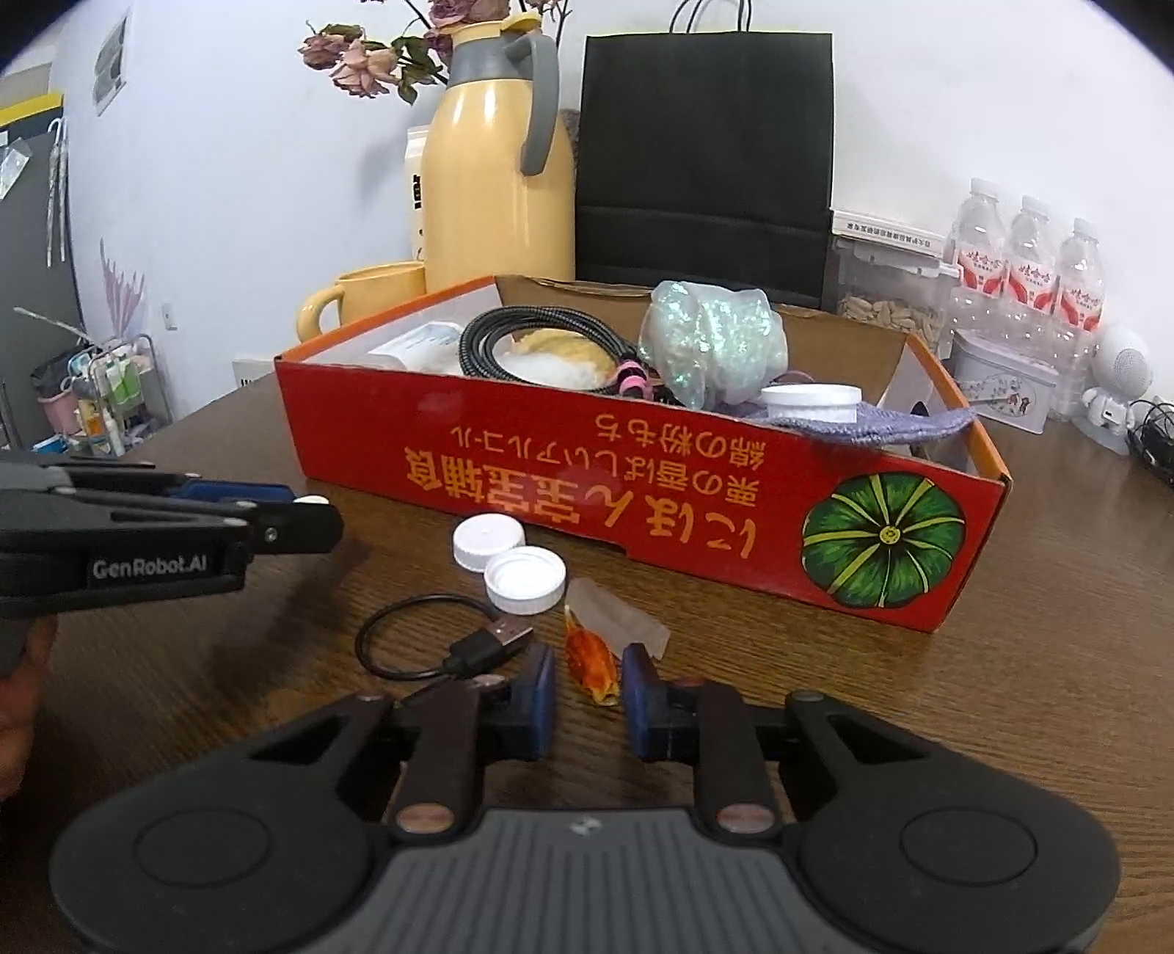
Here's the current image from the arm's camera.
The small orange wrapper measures 0.6 in across.
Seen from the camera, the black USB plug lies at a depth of 6.7 in.
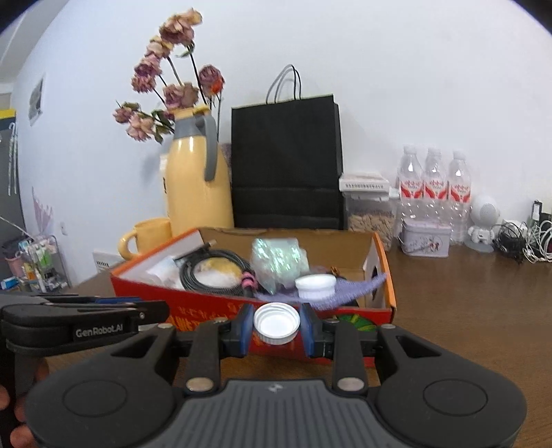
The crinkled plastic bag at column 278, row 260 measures 2.5 in across.
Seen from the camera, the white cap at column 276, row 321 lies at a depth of 4.8 in.
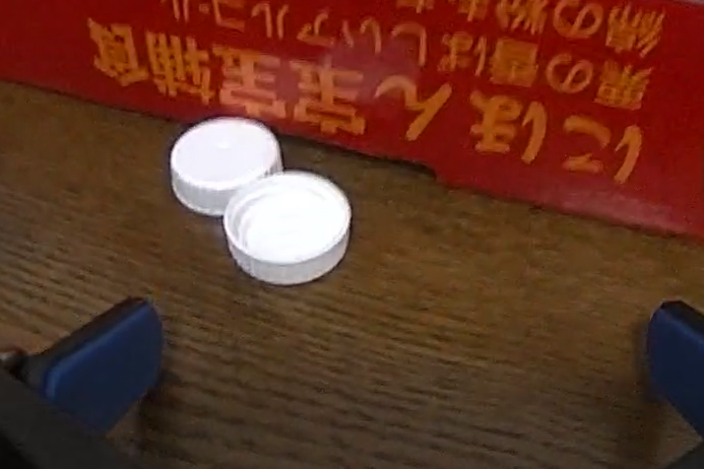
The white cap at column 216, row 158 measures 1.2 in across.
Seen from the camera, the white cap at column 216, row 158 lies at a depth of 7.5 in.
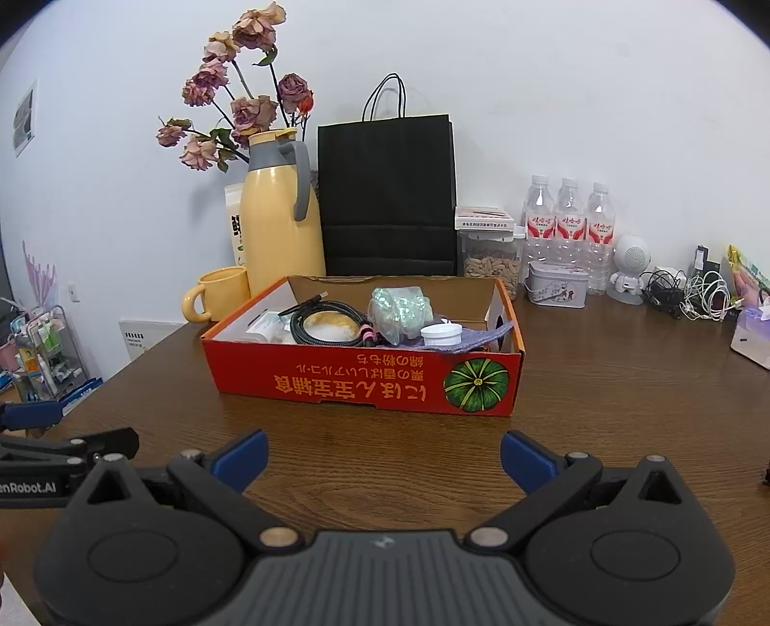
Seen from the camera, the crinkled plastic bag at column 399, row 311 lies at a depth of 13.9 in.
